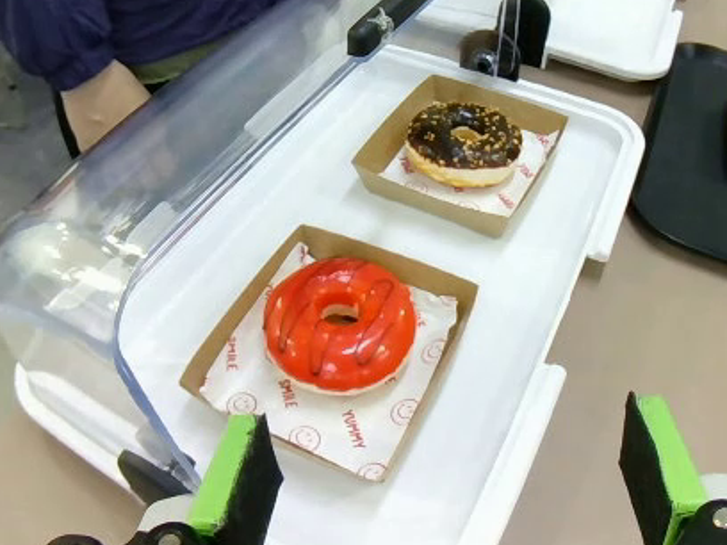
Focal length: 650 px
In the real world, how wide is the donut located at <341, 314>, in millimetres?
91
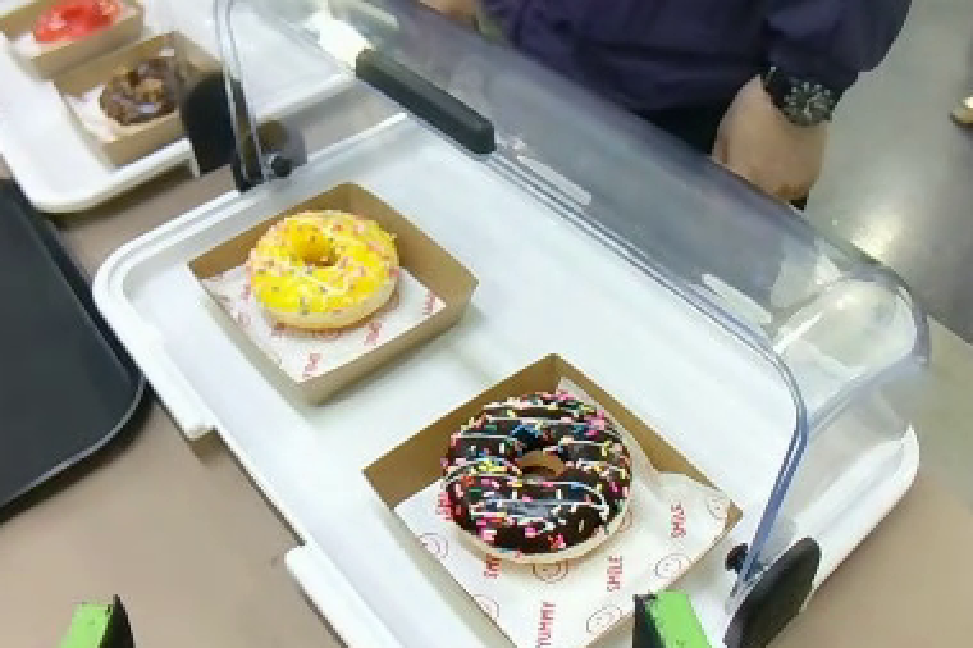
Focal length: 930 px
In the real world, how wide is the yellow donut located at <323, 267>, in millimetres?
91
